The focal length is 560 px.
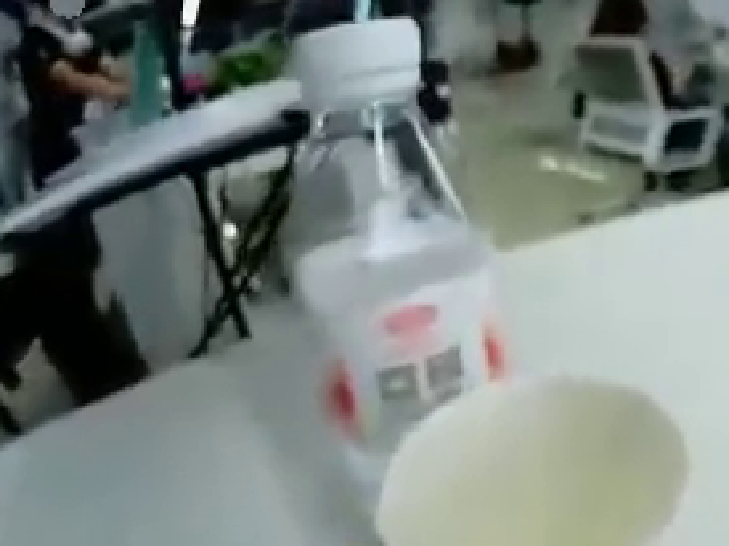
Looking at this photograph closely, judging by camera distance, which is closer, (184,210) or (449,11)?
(184,210)

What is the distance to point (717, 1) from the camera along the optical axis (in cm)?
365.3

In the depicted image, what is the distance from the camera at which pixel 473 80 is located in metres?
4.857

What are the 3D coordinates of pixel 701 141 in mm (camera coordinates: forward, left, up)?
(2025, -1357, 612)

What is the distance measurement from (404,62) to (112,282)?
65.90 inches

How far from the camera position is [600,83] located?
213.7 centimetres

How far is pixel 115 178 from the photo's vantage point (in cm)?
31.9

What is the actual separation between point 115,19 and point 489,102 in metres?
3.229

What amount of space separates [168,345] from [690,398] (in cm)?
164.9

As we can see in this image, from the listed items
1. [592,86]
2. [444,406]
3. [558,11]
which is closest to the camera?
[444,406]

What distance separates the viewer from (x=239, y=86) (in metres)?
2.631

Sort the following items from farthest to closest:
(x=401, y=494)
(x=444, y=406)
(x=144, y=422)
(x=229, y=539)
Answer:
1. (x=144, y=422)
2. (x=229, y=539)
3. (x=444, y=406)
4. (x=401, y=494)

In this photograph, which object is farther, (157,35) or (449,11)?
(449,11)

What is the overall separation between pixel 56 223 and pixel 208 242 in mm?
1136

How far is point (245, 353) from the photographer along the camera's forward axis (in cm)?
37.1

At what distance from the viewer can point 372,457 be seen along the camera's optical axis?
15.9 centimetres

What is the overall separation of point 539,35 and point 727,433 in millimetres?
5061

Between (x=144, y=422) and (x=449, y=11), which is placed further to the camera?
(x=449, y=11)

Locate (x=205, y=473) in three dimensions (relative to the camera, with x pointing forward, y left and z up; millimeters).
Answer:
(267, 85, -96)

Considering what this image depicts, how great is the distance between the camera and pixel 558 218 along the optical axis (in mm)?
2613

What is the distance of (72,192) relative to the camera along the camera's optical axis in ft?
1.048

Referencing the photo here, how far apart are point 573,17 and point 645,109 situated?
3.003m

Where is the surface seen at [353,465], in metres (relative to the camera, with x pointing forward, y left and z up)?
(0.171, 0.005, -0.060)
